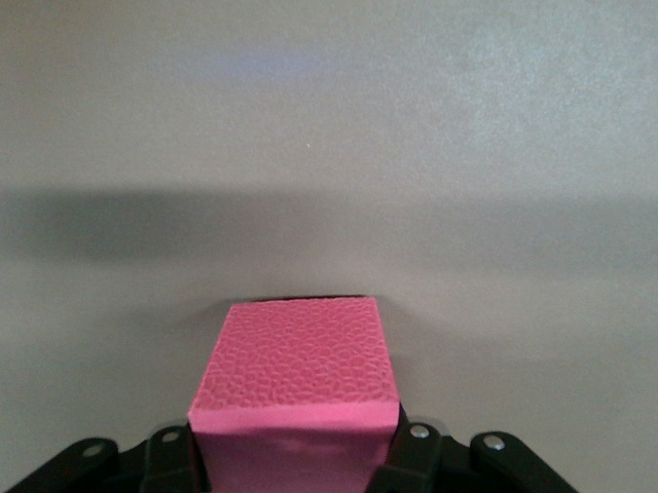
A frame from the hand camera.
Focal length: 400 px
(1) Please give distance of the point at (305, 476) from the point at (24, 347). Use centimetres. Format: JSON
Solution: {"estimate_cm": 15.4}
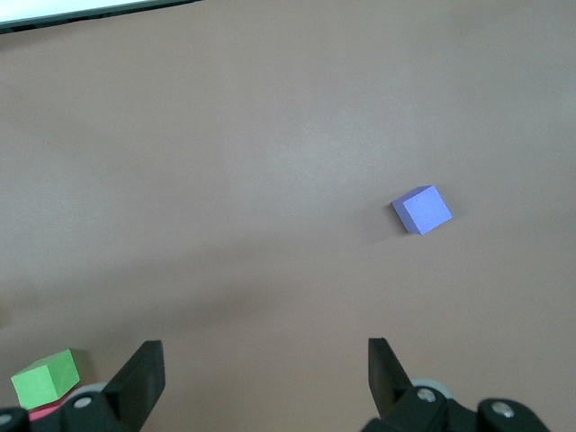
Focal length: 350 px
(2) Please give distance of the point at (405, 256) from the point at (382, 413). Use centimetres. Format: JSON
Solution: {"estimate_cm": 51.6}
